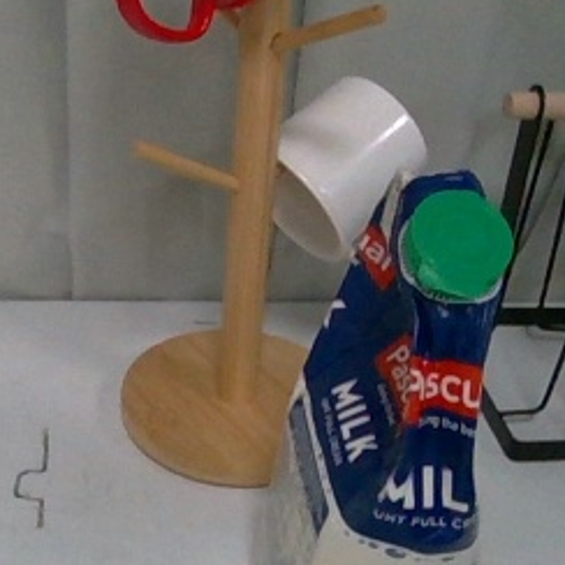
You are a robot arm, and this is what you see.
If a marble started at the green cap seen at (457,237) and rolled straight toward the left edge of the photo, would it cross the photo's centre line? yes
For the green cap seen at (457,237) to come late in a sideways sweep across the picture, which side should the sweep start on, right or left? left
